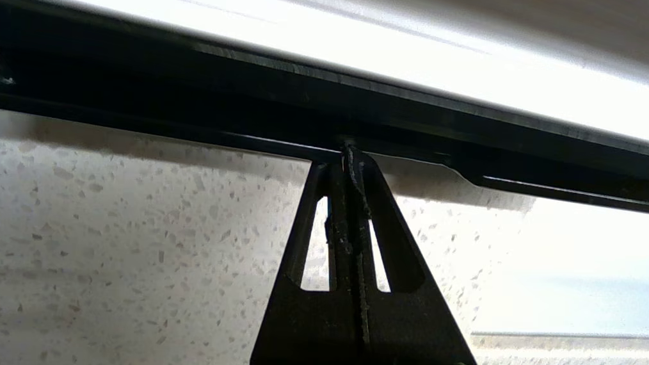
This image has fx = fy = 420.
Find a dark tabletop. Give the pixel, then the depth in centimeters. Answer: Dark tabletop not visible.
